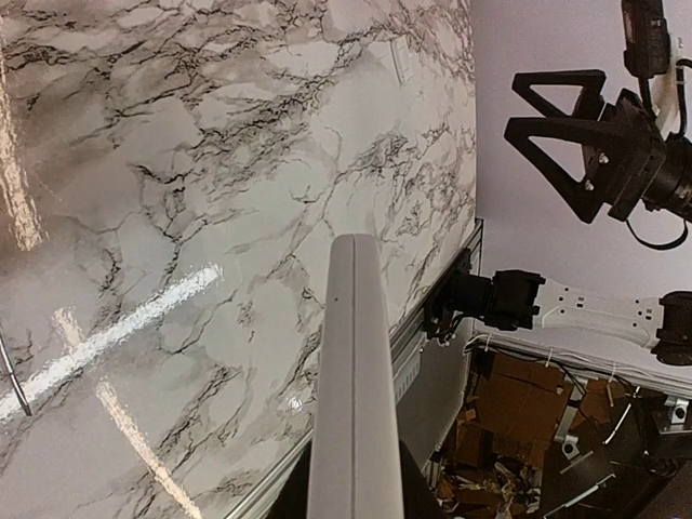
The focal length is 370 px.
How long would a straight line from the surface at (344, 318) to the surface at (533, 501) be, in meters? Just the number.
3.709
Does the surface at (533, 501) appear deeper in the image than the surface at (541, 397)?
yes
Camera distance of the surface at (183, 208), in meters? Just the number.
0.170
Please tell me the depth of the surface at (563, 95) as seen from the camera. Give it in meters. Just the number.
0.514
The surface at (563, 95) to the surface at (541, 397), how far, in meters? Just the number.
2.243
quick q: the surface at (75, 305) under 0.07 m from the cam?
no
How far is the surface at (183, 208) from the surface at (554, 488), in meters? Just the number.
0.924
